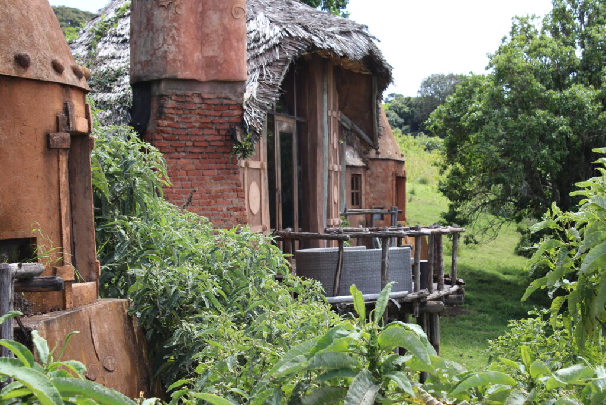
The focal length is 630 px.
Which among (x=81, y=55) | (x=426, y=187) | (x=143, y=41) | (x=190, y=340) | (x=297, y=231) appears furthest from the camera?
(x=426, y=187)

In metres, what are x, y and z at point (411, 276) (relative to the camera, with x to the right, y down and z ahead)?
(1.42, 0.97, 8.24)

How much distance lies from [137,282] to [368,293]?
3.92 meters

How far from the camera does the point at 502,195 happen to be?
1592 cm

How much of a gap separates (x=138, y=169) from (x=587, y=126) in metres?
12.3

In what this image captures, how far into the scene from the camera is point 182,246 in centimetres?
461

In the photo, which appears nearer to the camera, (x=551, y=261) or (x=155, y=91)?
(x=551, y=261)

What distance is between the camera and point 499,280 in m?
19.1

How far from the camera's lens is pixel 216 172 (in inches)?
295

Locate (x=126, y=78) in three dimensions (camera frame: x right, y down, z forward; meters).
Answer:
(-2.32, -1.63, 8.28)

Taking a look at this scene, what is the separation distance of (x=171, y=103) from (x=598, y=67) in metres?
12.4

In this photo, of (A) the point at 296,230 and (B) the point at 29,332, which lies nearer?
(B) the point at 29,332

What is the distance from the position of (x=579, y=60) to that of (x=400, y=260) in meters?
10.3

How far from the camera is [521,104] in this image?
15438 mm

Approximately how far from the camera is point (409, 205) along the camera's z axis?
89.4ft

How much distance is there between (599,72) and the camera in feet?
50.6

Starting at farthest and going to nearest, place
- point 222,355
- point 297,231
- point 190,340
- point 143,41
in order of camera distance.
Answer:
point 297,231
point 143,41
point 190,340
point 222,355

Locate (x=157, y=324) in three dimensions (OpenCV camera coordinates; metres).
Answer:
(-0.95, 0.79, 4.07)

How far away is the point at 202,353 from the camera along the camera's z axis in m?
2.95

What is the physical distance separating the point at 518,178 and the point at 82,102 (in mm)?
12622

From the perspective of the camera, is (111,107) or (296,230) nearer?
(111,107)

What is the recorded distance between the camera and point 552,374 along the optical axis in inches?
78.2

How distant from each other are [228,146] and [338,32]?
10.2 ft
